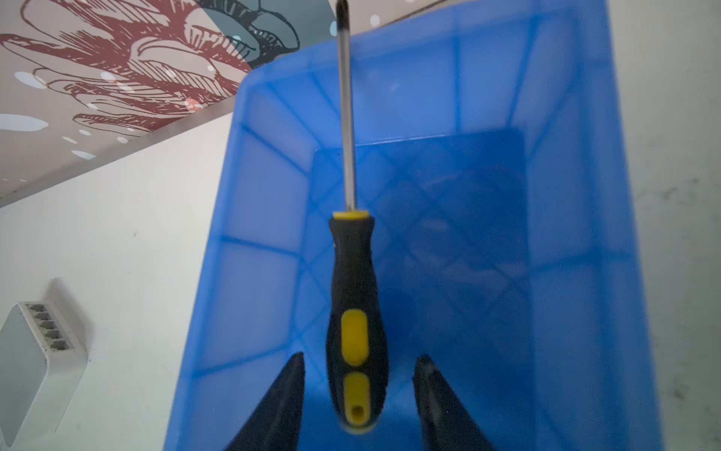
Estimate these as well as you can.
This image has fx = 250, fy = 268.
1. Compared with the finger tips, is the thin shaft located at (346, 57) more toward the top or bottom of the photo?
top
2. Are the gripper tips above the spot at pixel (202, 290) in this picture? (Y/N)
N
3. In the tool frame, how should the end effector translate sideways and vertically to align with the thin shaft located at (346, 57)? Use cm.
0.5 centimetres left; 9.8 centimetres up
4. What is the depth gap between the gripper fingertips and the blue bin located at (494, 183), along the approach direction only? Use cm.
5.4 centimetres
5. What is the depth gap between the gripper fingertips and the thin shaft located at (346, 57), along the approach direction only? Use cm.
5.1 centimetres
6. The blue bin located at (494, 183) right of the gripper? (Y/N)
Y
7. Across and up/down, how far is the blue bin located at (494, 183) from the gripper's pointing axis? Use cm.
6.4 centimetres right; 4.9 centimetres up
